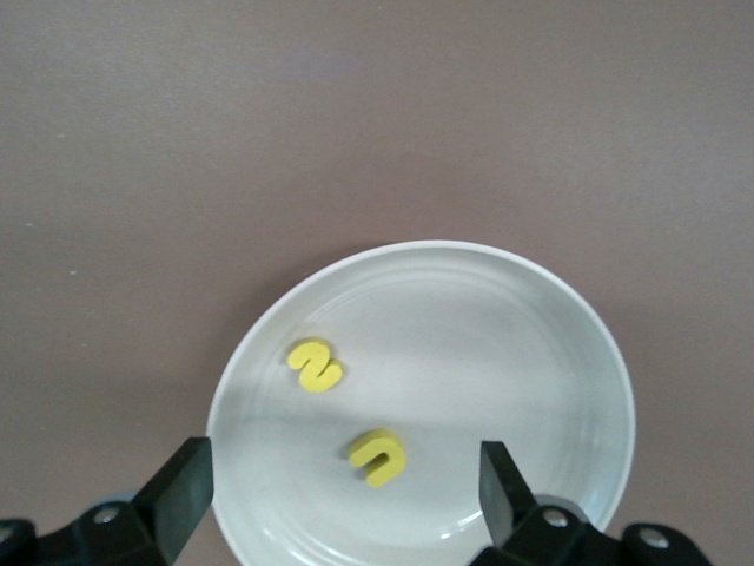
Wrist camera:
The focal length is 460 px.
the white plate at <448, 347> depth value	21.9 cm.
